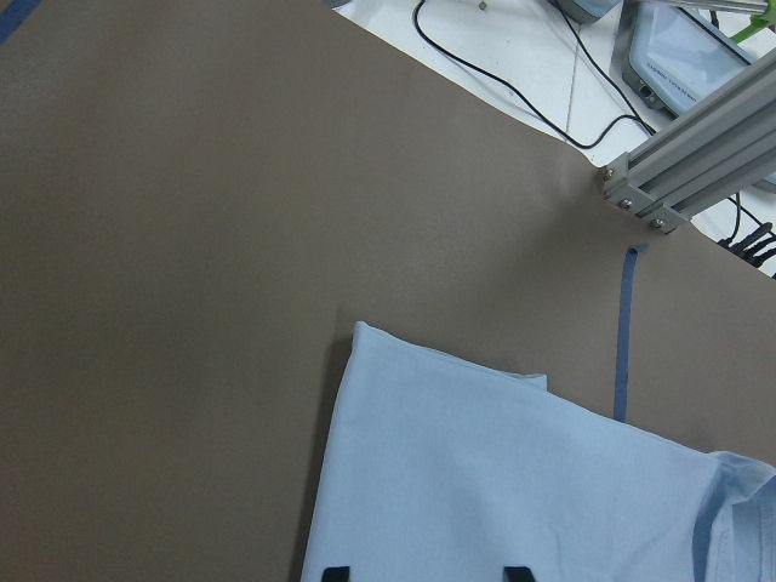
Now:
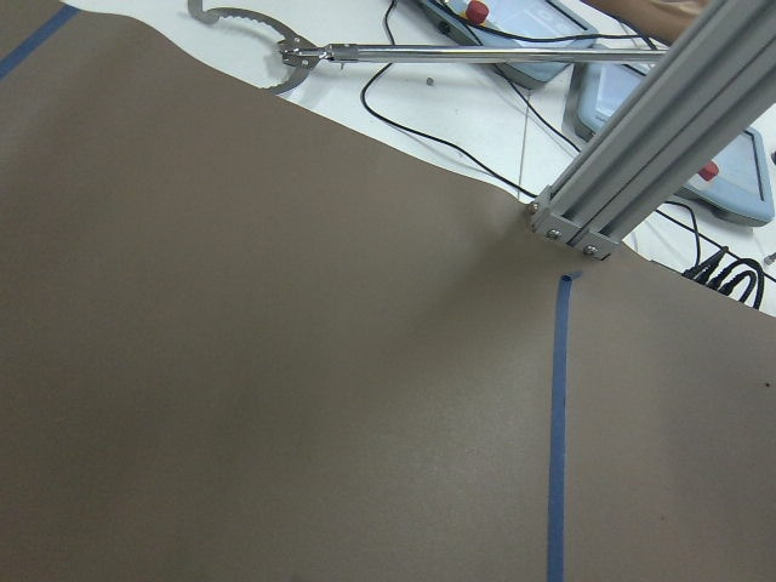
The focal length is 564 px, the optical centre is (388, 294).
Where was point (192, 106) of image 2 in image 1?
out of view
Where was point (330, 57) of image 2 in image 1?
out of view
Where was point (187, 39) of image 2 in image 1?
out of view
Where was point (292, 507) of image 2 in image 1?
[328, 201]
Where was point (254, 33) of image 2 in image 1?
out of view
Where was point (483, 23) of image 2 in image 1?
out of view
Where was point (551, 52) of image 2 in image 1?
out of view
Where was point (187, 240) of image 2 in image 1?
out of view
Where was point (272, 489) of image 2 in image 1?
[313, 182]
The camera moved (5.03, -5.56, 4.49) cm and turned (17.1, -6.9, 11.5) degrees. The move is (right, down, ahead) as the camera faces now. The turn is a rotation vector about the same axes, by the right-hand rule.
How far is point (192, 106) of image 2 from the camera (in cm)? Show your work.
In image 1: out of view, so can't triangulate
Depth by eye ≈ 38.6 cm
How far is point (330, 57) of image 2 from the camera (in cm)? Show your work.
In image 1: out of view, so can't triangulate
Depth by eye ≈ 59.9 cm
